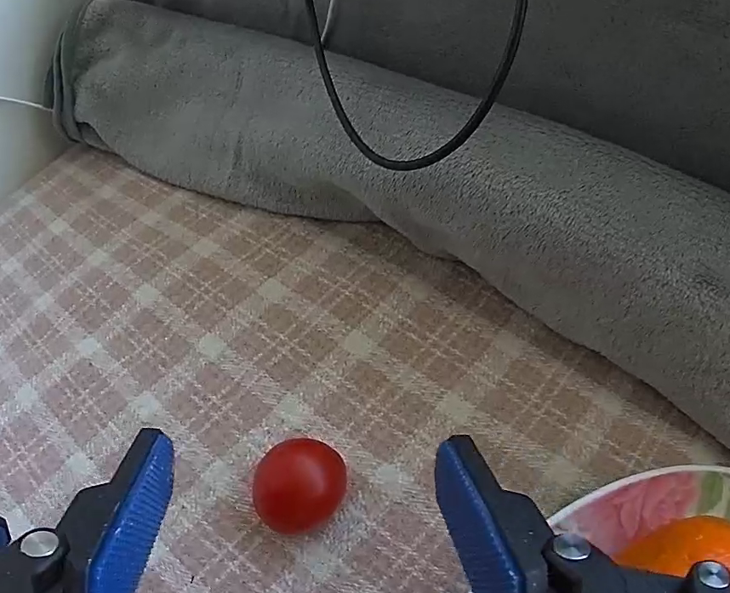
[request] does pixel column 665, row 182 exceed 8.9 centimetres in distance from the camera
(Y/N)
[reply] Y.
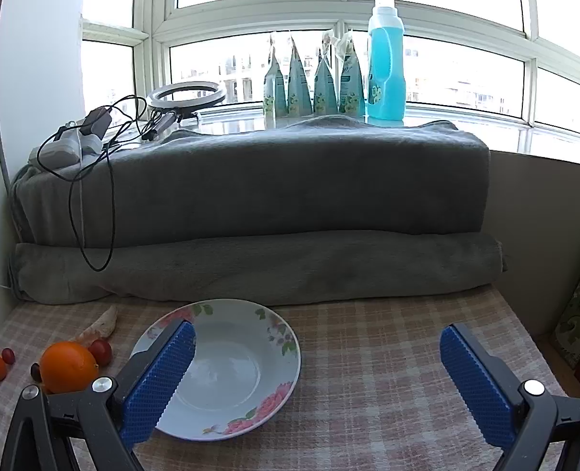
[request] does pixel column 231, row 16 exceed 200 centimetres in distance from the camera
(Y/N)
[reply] N.
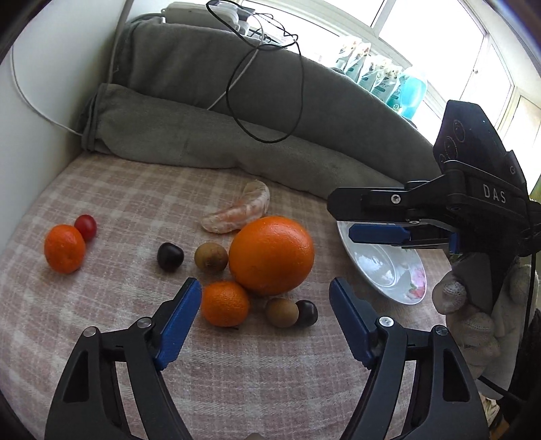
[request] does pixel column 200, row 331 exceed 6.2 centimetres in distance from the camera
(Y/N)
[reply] Y.
